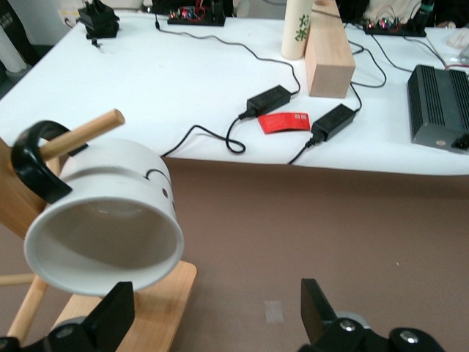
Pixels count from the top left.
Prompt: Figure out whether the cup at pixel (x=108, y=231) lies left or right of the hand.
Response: Left

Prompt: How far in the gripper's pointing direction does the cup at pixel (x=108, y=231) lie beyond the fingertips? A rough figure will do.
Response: 3 inches

